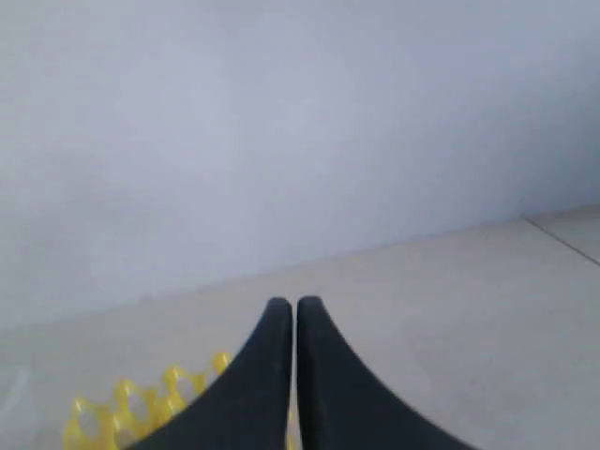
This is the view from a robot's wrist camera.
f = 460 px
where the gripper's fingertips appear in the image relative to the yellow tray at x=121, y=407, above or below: above
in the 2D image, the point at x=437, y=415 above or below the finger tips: below
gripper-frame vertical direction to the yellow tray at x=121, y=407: down
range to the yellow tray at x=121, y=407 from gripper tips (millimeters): 405
